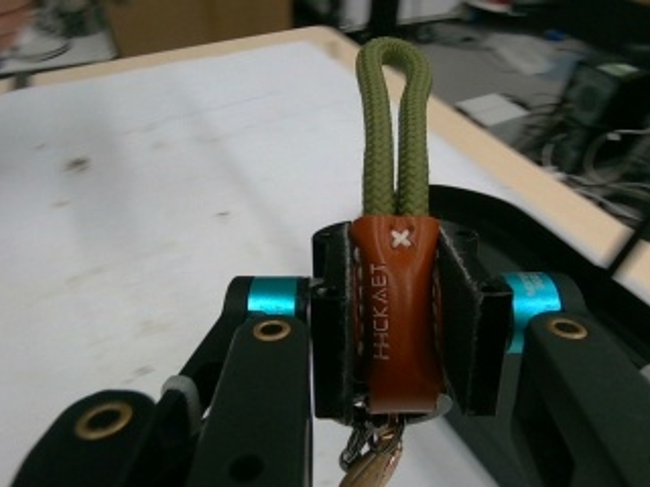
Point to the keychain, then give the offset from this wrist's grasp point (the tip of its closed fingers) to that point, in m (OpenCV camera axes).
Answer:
(399, 305), offset (0.000, 0.006, -0.027)

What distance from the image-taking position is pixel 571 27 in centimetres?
22.6

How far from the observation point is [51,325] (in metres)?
0.29

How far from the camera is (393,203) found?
0.319ft

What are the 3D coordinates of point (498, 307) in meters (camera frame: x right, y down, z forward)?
(0.029, 0.011, 0.071)

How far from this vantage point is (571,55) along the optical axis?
2271mm

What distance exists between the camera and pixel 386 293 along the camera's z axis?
86 mm

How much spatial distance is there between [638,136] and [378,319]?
1754 mm

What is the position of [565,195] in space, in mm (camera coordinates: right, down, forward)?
(244, -48, 435)

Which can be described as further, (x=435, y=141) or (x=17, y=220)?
(x=435, y=141)

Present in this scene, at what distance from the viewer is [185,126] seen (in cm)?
46.7

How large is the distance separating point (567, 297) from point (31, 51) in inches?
87.11

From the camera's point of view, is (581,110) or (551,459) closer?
(551,459)

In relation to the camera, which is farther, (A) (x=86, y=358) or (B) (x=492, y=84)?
(B) (x=492, y=84)

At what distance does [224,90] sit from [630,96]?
4.656ft

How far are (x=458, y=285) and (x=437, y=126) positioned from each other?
1.562 ft

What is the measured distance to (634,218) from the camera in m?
1.36

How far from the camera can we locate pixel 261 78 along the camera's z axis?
0.55m
